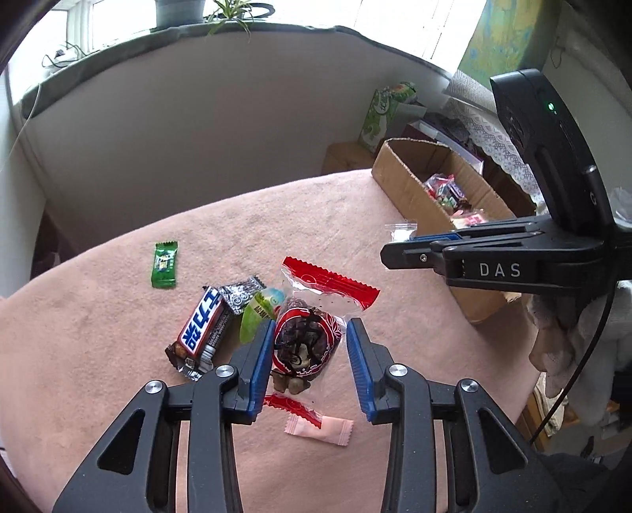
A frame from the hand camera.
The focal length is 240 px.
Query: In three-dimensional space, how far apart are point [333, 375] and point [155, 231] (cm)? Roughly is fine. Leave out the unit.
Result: 22
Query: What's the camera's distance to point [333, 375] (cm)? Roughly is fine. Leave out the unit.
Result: 18
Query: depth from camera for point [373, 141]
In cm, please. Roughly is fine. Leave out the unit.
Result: 83
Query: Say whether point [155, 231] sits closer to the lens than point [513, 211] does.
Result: yes
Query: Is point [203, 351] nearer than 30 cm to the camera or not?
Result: yes
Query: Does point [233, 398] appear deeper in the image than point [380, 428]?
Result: no
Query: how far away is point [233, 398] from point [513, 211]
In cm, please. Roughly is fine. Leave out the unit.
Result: 159
